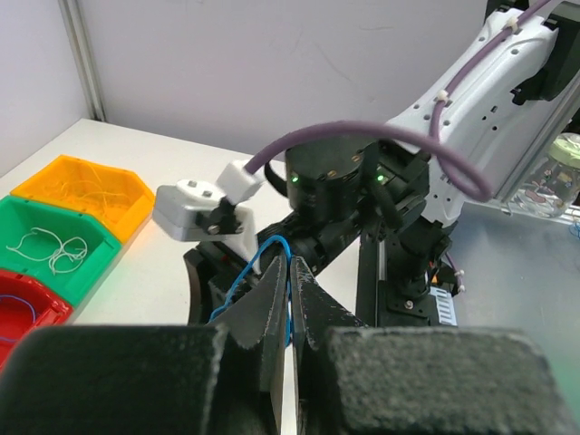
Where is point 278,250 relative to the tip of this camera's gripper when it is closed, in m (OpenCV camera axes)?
(-0.008, 0.004, 0.124)

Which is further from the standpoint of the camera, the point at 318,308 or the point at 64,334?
the point at 318,308

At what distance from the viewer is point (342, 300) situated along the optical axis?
58.3 cm

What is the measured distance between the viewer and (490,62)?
13.28 inches

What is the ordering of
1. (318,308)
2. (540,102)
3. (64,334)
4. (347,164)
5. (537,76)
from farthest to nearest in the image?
1. (540,102)
2. (537,76)
3. (347,164)
4. (318,308)
5. (64,334)

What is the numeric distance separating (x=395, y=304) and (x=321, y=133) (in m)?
0.415

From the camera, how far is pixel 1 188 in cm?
65.6

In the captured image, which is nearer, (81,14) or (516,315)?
(516,315)

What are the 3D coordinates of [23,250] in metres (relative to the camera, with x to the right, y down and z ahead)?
(-0.416, 0.042, 0.544)

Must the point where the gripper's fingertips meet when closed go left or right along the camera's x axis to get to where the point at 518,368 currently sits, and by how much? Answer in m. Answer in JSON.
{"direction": "right", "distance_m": 0.022}

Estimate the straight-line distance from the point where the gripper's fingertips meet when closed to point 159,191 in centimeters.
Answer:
12.6

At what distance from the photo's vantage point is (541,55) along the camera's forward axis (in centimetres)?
34.3

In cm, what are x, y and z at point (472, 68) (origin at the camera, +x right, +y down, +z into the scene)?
(17.6, -15.1, 34.3)

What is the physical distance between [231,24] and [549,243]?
812 millimetres

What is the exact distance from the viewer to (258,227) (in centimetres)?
67.6

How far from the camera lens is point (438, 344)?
0.106 feet

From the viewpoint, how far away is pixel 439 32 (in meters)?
0.658

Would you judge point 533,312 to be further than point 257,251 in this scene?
Yes

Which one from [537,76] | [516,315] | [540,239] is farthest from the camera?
[540,239]

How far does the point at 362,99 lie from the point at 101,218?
0.570 m

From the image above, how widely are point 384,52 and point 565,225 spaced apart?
578 mm

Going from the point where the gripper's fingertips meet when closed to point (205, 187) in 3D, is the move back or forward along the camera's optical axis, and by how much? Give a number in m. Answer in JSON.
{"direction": "forward", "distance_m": 0.082}

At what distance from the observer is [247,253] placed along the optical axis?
251 mm

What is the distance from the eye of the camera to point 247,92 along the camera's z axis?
0.798 meters

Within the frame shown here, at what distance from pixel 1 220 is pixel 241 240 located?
19.17 inches

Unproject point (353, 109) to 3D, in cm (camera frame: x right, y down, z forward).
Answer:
(13.7, -25.1, 78.2)

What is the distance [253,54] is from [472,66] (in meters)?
0.516
